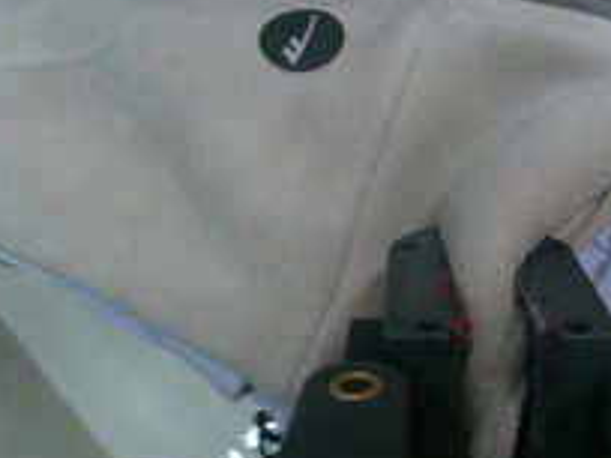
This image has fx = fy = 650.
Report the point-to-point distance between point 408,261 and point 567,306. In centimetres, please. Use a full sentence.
The real-world distance between point 408,261 and point 567,306 is approximately 2.6 centimeters.

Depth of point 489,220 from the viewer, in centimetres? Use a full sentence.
Point 489,220 appears at a camera distance of 9.7 centimeters.

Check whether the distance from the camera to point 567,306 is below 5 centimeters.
No.

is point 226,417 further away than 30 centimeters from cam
No.

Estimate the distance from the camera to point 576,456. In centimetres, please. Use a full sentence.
The photo places point 576,456 at a depth of 7.4 centimeters.

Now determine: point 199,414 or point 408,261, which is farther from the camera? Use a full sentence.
In this photo, of point 199,414 and point 408,261, the more distant one is point 199,414.

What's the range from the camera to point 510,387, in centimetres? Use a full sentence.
The photo places point 510,387 at a depth of 8.4 centimeters.

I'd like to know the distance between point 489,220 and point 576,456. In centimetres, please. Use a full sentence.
The distance of point 489,220 from point 576,456 is about 3.8 centimeters.

